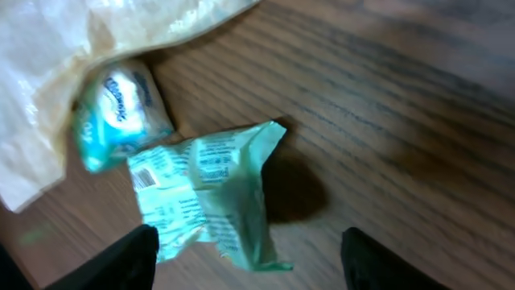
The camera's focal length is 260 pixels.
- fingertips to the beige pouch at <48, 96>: 5.8 in
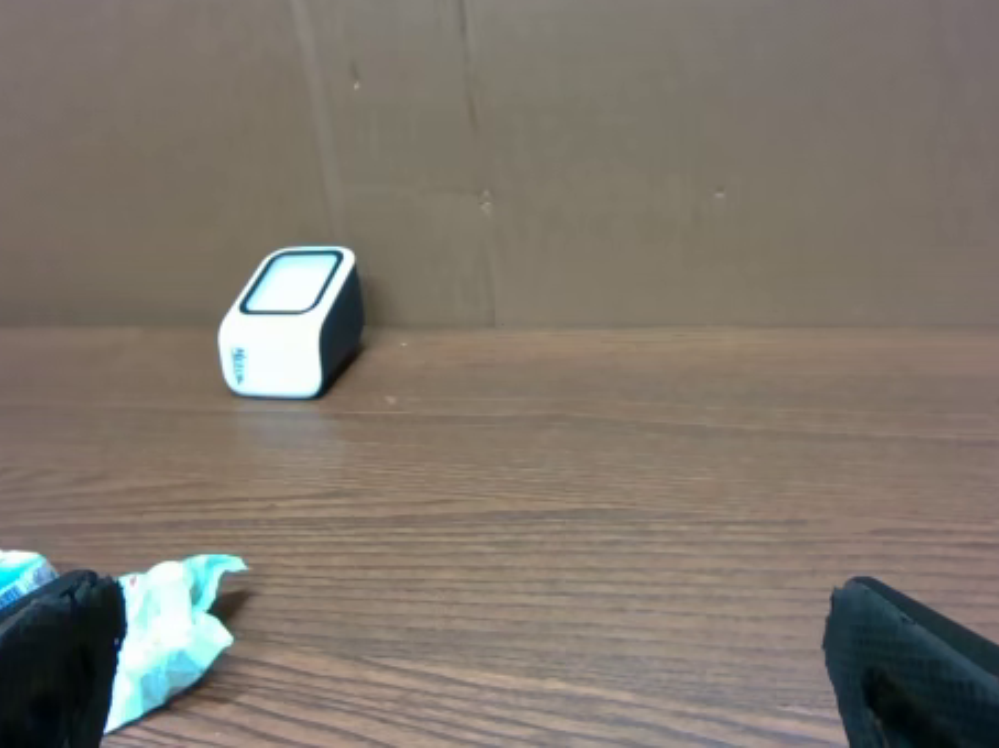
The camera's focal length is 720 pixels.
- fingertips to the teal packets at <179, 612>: 10.5 in
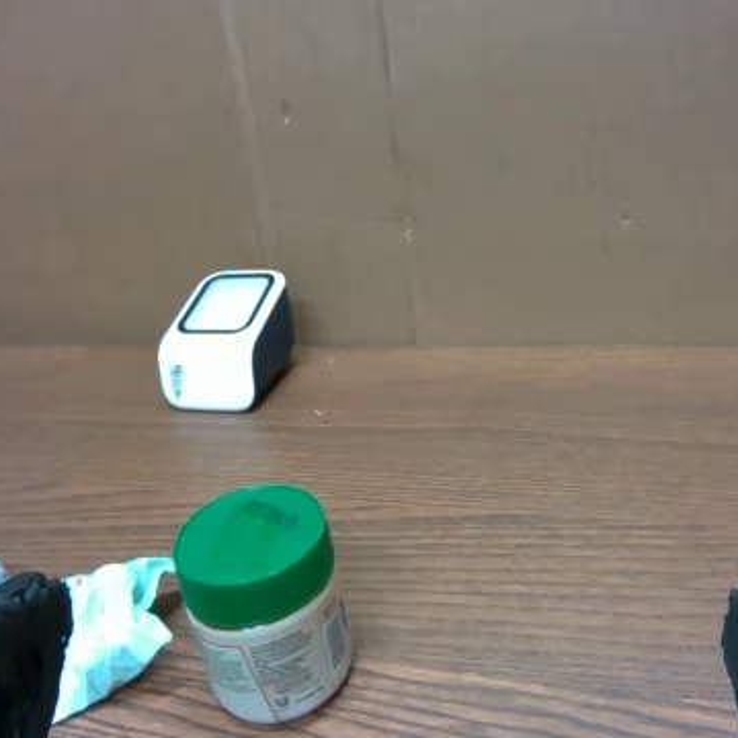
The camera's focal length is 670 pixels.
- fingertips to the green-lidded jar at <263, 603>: 7.2 in
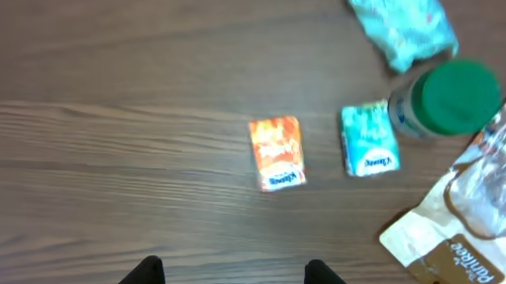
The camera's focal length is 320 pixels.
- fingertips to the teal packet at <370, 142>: 10.9 in
